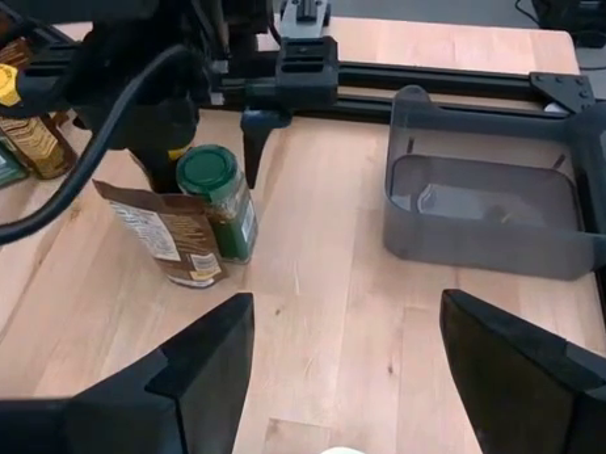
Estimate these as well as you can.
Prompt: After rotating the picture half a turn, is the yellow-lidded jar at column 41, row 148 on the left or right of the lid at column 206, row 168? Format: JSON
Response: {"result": "right"}

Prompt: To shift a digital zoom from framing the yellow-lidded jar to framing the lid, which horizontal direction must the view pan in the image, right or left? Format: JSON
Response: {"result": "right"}

